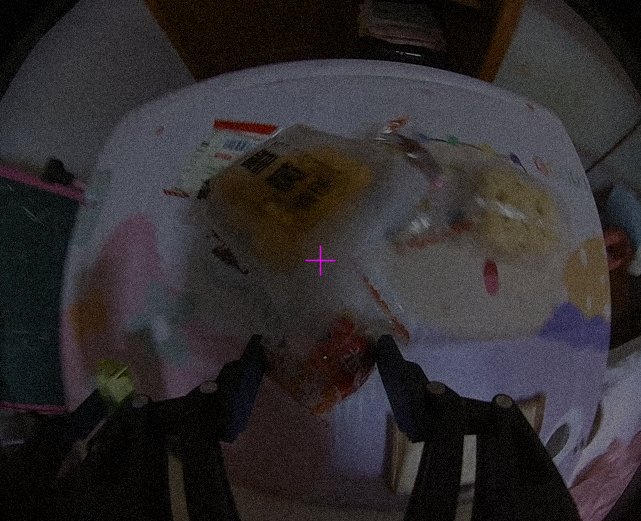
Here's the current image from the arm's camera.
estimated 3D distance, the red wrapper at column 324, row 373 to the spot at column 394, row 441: 3 inches.
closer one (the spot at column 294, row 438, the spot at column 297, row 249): The spot at column 297, row 249.
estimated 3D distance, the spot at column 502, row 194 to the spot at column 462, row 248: 2 inches.
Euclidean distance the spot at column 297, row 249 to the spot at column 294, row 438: 5 inches.
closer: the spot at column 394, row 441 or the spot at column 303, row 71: The spot at column 394, row 441.
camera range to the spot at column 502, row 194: 4 inches.
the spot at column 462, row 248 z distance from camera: 5 inches.
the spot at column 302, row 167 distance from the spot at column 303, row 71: 7 inches.
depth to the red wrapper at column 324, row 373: 4 inches.
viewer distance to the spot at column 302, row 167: 4 inches.
